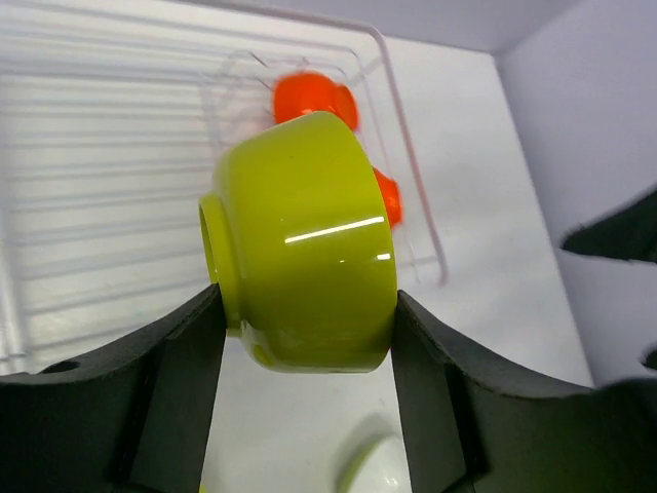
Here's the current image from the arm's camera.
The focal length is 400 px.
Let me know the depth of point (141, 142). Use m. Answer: 0.409 meters
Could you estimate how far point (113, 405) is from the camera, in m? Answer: 0.068 meters
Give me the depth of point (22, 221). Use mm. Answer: 344 millimeters
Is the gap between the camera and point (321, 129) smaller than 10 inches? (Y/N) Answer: Y
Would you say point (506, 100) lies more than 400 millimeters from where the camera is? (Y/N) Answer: Y
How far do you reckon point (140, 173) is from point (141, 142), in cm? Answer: 3.3 centimeters
